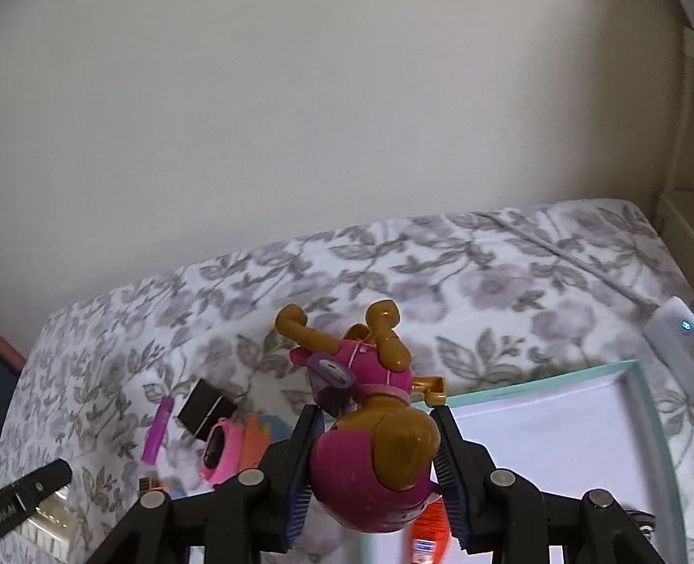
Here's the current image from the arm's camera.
1. In terms of depth, which comes first from the camera: pixel (229,62) or pixel (387,430)?
A. pixel (229,62) B. pixel (387,430)
B.
2. How far is pixel (483,468) from where the picture was taken?
A. 3 inches B. 2 inches
A.
3. Any idea how far pixel (229,62) is from pixel (387,430)?
A. 4 inches B. 16 inches C. 2 inches D. 8 inches
B.
4. Which is nearest the camera out of pixel (309,171) and pixel (381,522)?
A. pixel (381,522) B. pixel (309,171)
A.
5. Estimate the true distance between pixel (486,254) and pixel (483,468).
A. 6 inches B. 25 inches C. 12 inches
C.
6. How much distance separates the camera from pixel (183,122)?
A. 14 inches B. 23 inches
A.
7. From the camera, how far is pixel (486,254)?
A. 7 inches B. 14 inches
B.
